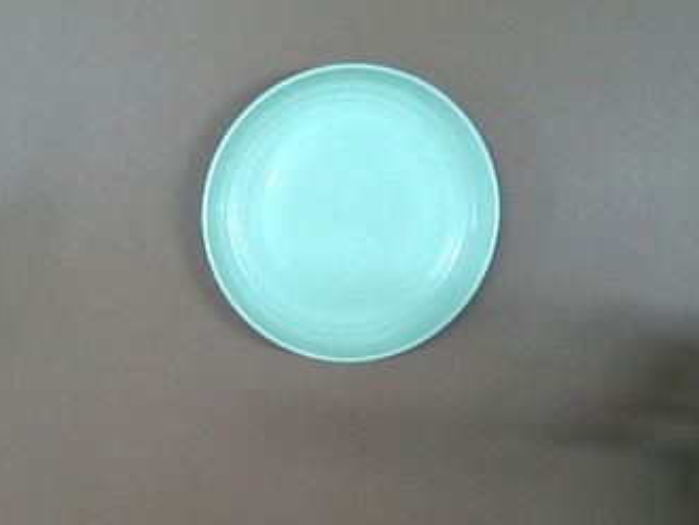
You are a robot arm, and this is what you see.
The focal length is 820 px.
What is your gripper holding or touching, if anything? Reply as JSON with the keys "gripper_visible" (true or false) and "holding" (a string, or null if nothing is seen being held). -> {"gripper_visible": false, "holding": null}
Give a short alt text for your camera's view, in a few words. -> Mint-green round plate on a grey-brown surface
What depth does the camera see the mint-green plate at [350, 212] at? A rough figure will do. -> About 58 centimetres.
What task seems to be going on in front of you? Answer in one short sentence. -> No clear task is visible; the camera is just looking at an empty plate.
